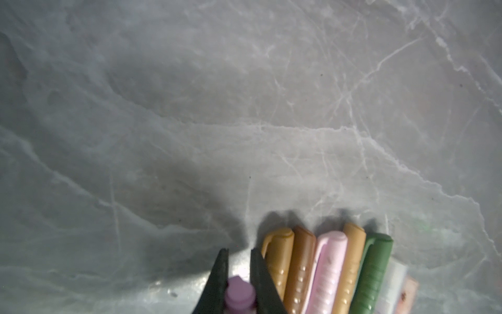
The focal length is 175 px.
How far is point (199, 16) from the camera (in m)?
0.089
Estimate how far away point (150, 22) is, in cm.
8.4
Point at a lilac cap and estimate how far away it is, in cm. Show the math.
Location: (241, 296)
Edge pixels: (224, 294), (255, 294)
Size in pixels = 255 - 224 = 31 px
Real size ≈ 1.1 cm
Depth = focal length · real size / size in pixels = 175 · 1.1 / 31 = 6.2 cm
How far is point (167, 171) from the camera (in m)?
0.091
